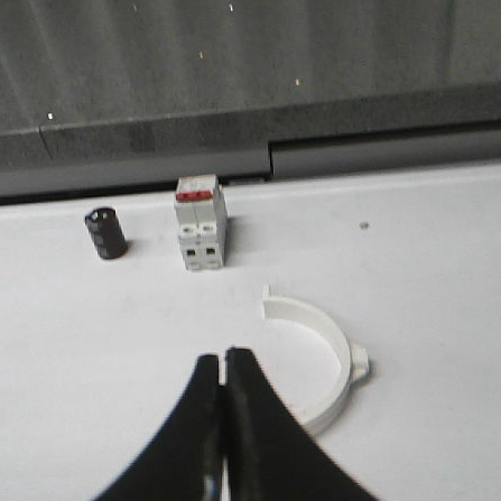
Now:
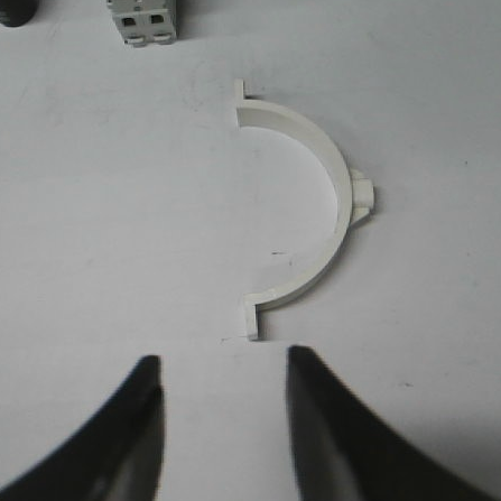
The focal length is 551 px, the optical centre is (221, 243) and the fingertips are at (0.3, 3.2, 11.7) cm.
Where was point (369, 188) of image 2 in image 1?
[365, 354]
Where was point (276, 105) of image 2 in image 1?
[292, 300]
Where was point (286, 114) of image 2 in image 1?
[300, 305]
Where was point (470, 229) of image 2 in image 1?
[450, 390]
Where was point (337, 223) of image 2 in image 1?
[339, 377]
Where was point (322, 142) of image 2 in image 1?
[327, 323]
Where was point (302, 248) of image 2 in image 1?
[312, 401]
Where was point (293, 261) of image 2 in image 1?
[306, 411]
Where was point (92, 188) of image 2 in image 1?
[150, 360]
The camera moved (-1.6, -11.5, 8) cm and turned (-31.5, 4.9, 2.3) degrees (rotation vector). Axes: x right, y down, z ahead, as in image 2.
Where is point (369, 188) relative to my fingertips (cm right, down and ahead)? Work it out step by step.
Same point in image 1: (365, 354)
Lens distortion: small
Without the rotation = (365, 354) rotated by (31.5, -4.9, -2.3) degrees = (318, 37)
Parallax in y = 37 - 188 = -151 px
Pixels from centre = 37 - 243 = -206 px
Depth = (focal length * move down - pixels from centre * move ahead) / parallax = (551 * (-11.5) - (-206) * 8) / (-151) = (-6336.5 - (-1648)) / (-151) = -4688.5 / (-151) = 31.0 cm
Right of the camera = (x - centre x) * depth / focal length = (369 - 221) * 31.0 / 551 = 8.3 cm
Down from the camera = (y - centre y) * depth / focal length = (188 - 243) * 31.0 / 551 = -3.1 cm
Offset = (right, down, depth) - fingertips = (8.3, -3.1, 31.0) - (0.3, 3.2, 11.7) = (8.0, -6.3, 19.3) cm
Would closing now pinch that exact spot? no
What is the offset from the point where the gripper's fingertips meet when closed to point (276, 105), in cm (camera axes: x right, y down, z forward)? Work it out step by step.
Same point in image 1: (292, 300)
Lens distortion: small
Without the rotation = (292, 300) rotated by (31.5, -4.9, -2.3) degrees = (244, -23)
Parallax in y = -23 - 105 = -128 px
Pixels from centre = -23 - 243 = -266 px
Depth = (focal length * move down - pixels from centre * move ahead) / parallax = (551 * (-11.5) - (-266) * 8) / (-128) = (-6336.5 - (-2128)) / (-128) = -4208.5 / (-128) = 32.9 cm
Right of the camera = (x - centre x) * depth / focal length = (276 - 221) * 32.9 / 551 = 3.3 cm
Down from the camera = (y - centre y) * depth / focal length = (105 - 243) * 32.9 / 551 = -8.2 cm
Offset = (right, down, depth) - fingertips = (3.3, -8.2, 32.9) - (0.3, 3.2, 11.7) = (3.0, -11.4, 21.2) cm
Would closing now pinch that exact spot? no
